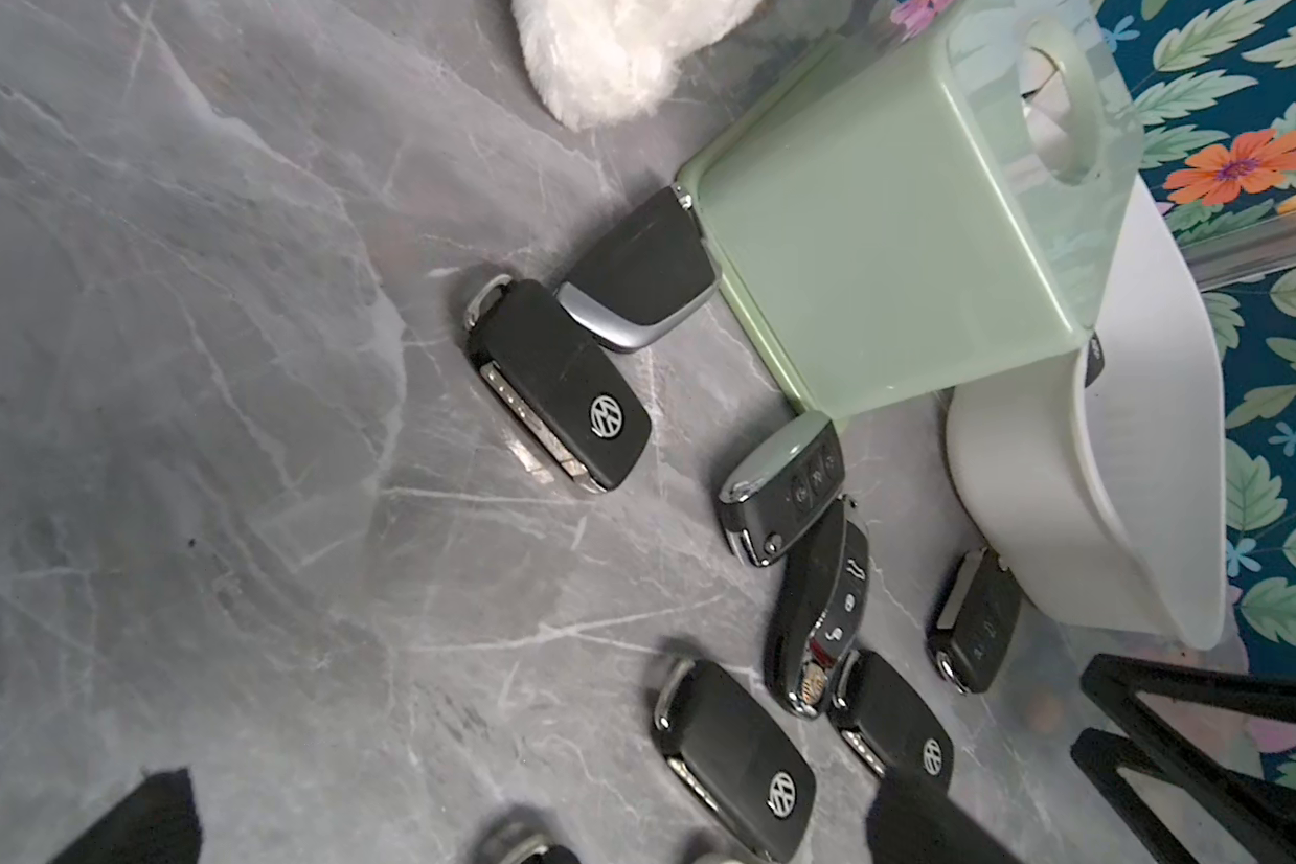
[request] Looking at this photo, what's the depth of the black car key at (723, 742)? A rough figure will do. Spell it out.
[reply] two hundred fourteen millimetres
[request] Can you estimate how long the black car key at (723, 742) is? A rough figure will do. Spell it out.
[reply] sixty-seven millimetres
[request] Set the gripper width for the black car key at (723, 742): how wide is it? A rough figure will do. Spell it out.
[reply] thirty-six millimetres
